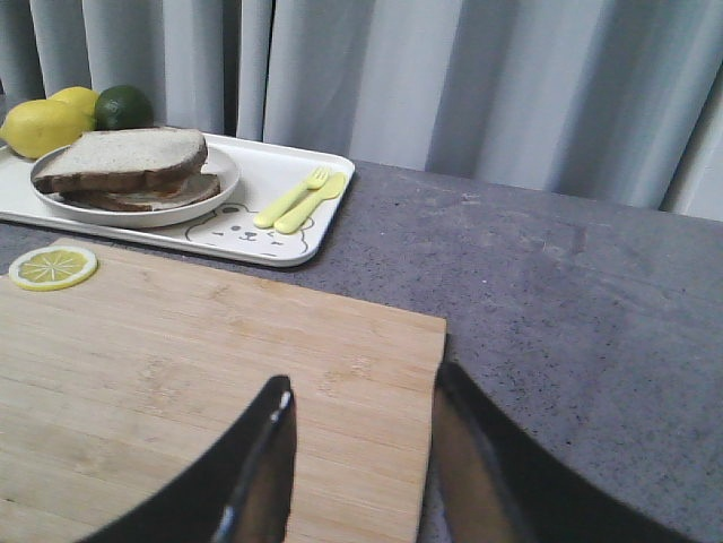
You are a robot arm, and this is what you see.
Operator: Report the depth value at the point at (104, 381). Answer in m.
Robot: 0.337 meters
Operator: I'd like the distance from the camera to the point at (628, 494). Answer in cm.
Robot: 32.5 centimeters
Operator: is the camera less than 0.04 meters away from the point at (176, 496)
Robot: no
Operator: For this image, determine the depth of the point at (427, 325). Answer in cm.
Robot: 41.6 centimeters
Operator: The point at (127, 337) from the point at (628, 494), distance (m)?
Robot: 0.325 meters
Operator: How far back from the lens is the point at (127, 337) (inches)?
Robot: 14.7 inches
